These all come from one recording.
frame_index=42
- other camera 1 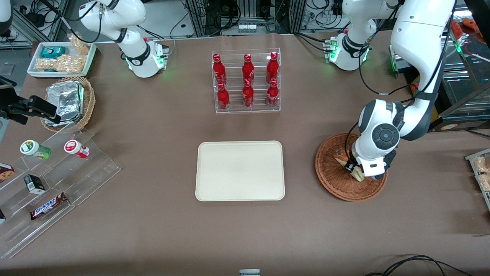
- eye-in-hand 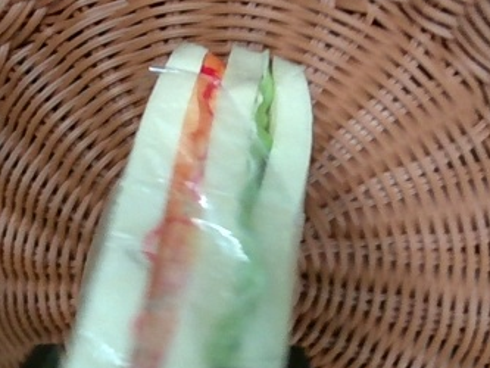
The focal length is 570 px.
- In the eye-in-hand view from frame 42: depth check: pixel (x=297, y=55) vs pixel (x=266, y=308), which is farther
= pixel (x=297, y=55)
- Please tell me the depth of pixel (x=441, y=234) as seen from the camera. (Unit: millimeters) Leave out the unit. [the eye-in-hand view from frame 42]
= 205
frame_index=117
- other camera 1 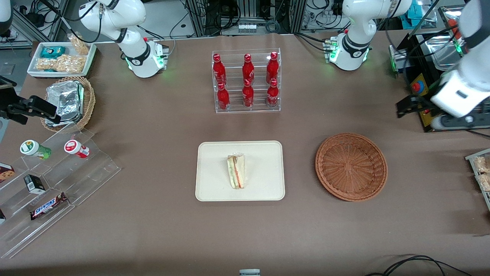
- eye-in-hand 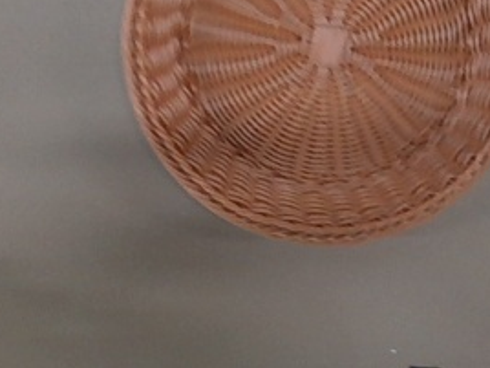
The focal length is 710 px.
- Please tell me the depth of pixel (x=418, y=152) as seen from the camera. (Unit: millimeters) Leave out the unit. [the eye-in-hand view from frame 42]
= 202
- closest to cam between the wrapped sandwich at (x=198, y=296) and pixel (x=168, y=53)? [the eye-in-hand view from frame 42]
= wrapped sandwich at (x=198, y=296)
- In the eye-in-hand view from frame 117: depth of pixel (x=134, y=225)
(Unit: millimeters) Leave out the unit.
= 592
